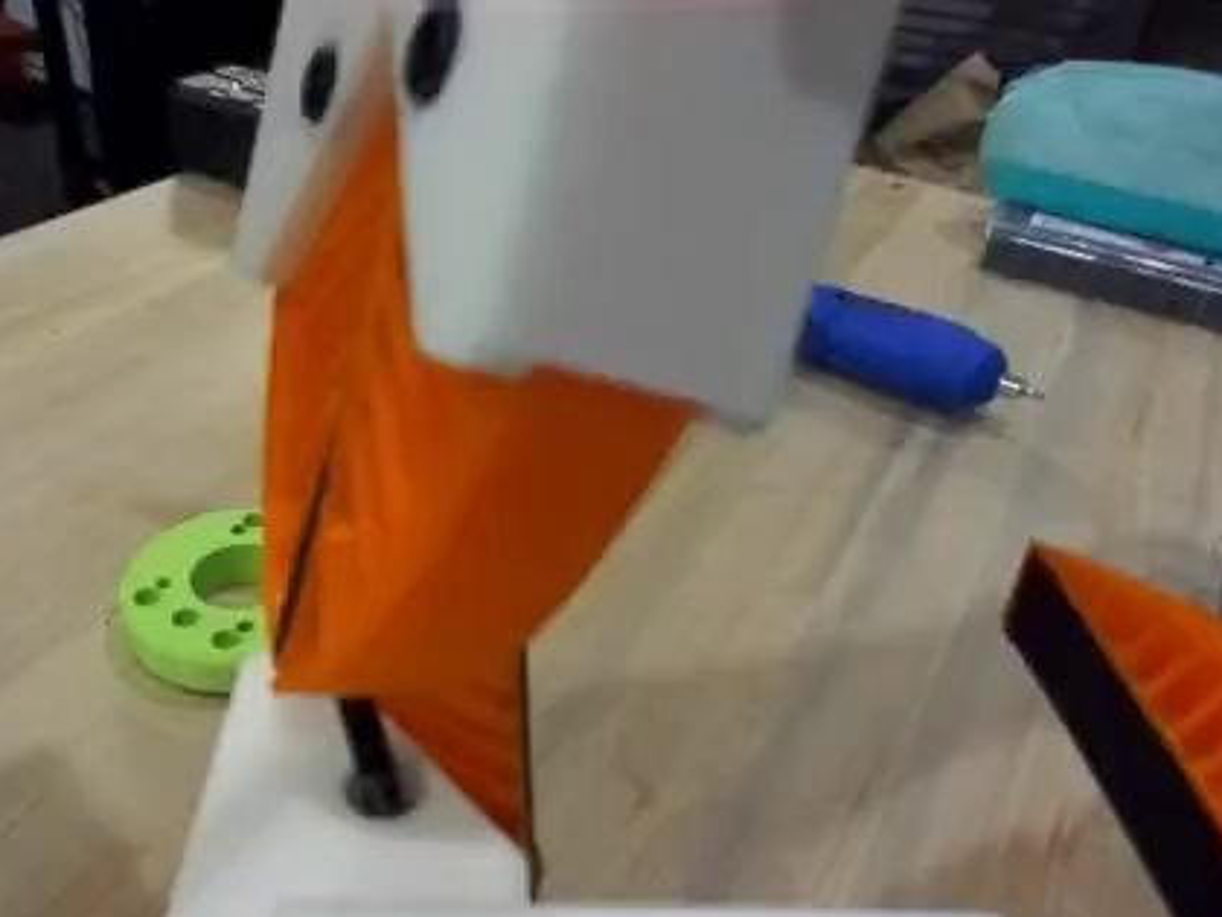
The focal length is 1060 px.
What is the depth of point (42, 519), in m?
0.45
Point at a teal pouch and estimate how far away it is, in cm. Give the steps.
Pixel: (1188, 158)
Endpoints: (1164, 239), (1200, 74)
Size in the image = sqrt((1200 - 1164)**2 + (239 - 74)**2) = 169 px
Real size ~ 10.9 cm
Depth = focal length * real size / size in the image = 1060 * 10.9 / 169 = 68.4 cm
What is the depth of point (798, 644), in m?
0.43
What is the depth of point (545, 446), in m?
0.09
